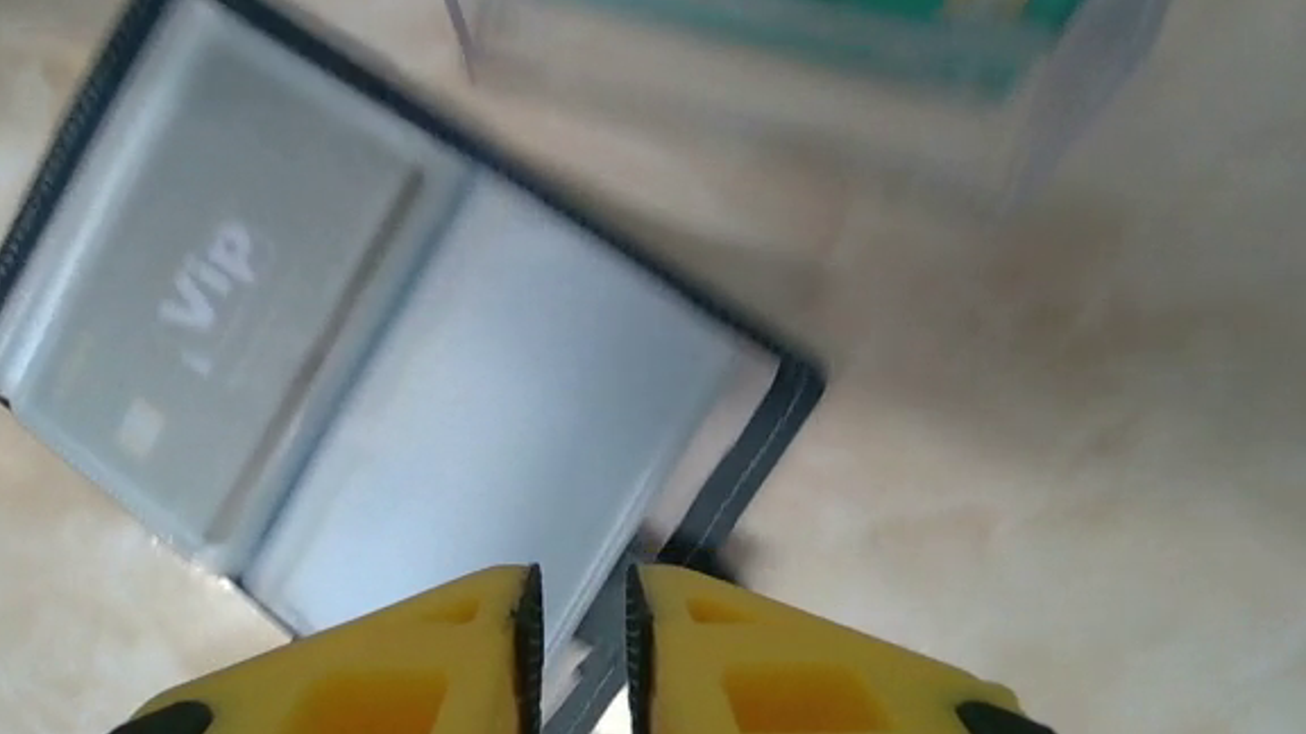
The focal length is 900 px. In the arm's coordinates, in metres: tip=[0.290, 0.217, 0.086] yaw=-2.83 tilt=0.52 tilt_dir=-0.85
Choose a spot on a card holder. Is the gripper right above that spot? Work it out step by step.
Card holder: pixel (311, 325)
Spot straight below the gripper: (668, 477)
Gap right in the image ≈ -0.067 m
Gap up in the image ≈ 0.027 m
Image right, in the arm's axes = (cos(yaw), sin(yaw)) = (cos(-2.83), sin(-2.83)) = (-0.952, -0.307)
Image up, in the arm's axes = (-sin(yaw), cos(yaw)) = (0.307, -0.952)
Move = gap right × image right + gap up × image up = -0.067 × (-0.952, -0.307) + 0.027 × (0.307, -0.952) = (0.072, -0.005) m
New position = tip + move = (0.290, 0.217) + (0.072, -0.005) = (0.362, 0.212) m
Length of the move = √(0.072² + (-0.005)²) = 0.072 m
Lined up (within 0.02 m)? 0.072 ≥ 0.02, so no
